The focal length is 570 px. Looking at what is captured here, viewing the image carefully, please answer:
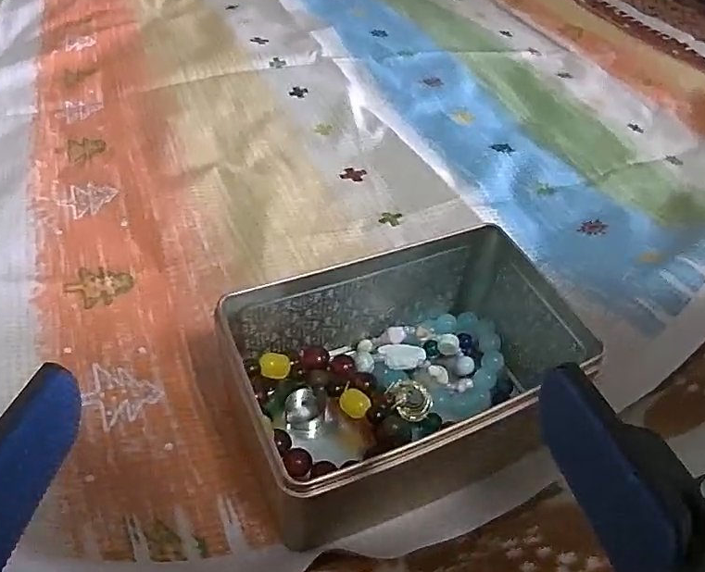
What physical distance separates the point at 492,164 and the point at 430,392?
0.803 feet

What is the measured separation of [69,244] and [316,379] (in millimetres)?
186

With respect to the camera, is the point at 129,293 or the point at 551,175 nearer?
the point at 129,293

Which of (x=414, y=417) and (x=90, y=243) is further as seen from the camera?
(x=90, y=243)

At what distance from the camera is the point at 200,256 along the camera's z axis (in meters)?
0.338

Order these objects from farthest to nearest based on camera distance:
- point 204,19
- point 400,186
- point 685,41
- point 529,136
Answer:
point 685,41, point 204,19, point 529,136, point 400,186

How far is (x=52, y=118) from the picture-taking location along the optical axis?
0.421m

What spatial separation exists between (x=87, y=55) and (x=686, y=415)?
58.4cm

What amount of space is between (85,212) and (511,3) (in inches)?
27.77

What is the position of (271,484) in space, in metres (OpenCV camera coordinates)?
(-0.029, 0.075, 0.204)

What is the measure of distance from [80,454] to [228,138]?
28.1 centimetres

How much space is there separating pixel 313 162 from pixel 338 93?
0.352 ft

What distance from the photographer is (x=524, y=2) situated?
780 mm

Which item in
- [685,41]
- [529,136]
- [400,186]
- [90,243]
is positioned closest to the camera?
[90,243]

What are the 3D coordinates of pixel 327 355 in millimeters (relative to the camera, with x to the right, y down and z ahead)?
(-12, 34, 275)

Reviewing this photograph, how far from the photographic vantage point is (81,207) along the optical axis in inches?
13.87

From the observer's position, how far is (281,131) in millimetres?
443

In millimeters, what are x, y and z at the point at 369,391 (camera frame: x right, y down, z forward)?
(8, 51, 268)

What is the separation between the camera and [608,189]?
0.442 metres

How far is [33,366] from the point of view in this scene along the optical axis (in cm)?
25.9

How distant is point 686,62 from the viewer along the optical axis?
0.691m

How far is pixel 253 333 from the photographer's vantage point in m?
0.254

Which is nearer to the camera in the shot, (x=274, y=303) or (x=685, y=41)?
(x=274, y=303)
